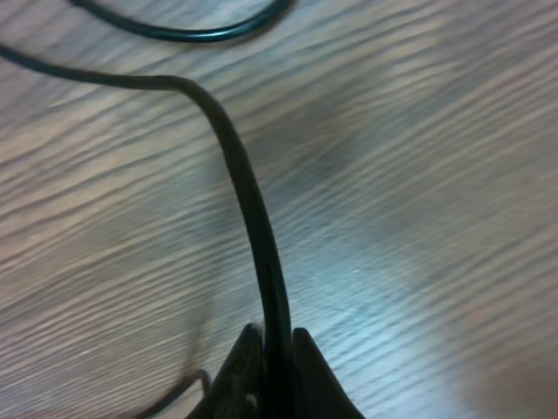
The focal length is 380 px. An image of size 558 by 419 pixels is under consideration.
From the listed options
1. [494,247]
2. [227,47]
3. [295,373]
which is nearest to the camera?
[295,373]

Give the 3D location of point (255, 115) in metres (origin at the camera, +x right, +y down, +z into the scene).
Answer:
(-0.011, -0.043, 0.173)

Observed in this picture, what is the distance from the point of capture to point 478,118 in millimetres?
175

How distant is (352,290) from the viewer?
20.4 cm

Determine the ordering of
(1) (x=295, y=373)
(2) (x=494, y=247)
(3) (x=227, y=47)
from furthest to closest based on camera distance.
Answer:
(2) (x=494, y=247), (3) (x=227, y=47), (1) (x=295, y=373)

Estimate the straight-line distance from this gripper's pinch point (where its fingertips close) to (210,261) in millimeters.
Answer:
108

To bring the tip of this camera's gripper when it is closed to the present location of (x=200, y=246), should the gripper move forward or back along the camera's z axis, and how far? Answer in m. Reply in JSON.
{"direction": "forward", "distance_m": 0.099}

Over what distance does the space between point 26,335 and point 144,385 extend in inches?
2.79

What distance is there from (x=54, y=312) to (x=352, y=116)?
18.6cm

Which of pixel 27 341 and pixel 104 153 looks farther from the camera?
pixel 27 341

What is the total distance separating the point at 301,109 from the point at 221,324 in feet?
0.401

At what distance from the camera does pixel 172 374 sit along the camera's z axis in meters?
0.219

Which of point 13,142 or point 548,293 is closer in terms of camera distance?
point 13,142

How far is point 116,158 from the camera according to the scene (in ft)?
0.584

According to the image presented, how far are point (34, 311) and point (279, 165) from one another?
0.505 ft

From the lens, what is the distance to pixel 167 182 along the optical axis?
0.598 feet

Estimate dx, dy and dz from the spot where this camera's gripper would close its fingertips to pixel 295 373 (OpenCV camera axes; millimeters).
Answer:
(2, -3, -21)

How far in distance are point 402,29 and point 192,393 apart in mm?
224

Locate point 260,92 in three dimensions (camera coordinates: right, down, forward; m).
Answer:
(-0.008, -0.053, 0.170)

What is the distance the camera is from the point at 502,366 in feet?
0.734

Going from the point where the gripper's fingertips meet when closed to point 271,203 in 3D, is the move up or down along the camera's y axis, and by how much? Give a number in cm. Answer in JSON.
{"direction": "up", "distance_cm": 3.8}

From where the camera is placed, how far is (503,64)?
0.549 feet

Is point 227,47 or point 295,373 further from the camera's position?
point 227,47

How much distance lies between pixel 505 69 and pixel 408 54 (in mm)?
46

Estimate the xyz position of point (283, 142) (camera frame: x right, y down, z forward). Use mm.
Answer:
(2, -31, 177)

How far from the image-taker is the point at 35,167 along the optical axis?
178mm

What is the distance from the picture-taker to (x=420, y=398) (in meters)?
0.230
